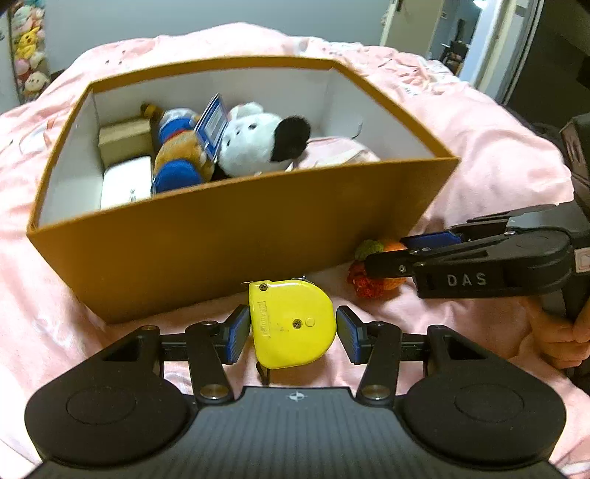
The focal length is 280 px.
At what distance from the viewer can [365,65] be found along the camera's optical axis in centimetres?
74.7

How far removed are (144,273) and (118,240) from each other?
0.115 ft

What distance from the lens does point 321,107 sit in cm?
34.6

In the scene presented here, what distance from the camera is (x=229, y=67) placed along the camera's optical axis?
0.253 meters

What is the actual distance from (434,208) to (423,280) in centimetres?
13.6

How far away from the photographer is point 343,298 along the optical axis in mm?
232

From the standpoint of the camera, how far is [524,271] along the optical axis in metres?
0.094

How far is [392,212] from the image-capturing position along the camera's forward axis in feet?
0.703

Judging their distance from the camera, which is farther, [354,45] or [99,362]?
[354,45]

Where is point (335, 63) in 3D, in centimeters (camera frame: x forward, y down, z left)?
(29.1, -23.1, -5.0)

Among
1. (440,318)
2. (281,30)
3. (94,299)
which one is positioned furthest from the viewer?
(281,30)

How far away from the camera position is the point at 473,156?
226 mm

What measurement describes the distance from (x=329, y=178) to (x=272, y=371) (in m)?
0.135

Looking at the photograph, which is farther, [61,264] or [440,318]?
[440,318]

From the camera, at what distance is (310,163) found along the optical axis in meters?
0.251

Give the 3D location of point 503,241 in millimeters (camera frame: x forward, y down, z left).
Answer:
(119, -2, -114)

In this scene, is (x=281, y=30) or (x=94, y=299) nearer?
(x=94, y=299)

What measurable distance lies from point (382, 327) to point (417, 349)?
0.057ft

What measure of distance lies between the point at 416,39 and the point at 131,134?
7.991ft

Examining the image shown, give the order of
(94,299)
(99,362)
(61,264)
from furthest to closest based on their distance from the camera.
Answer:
(94,299)
(61,264)
(99,362)

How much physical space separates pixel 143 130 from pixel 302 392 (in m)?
0.278

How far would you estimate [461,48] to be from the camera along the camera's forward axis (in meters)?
2.906

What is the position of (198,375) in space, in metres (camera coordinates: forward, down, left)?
(0.067, 0.036, 0.027)
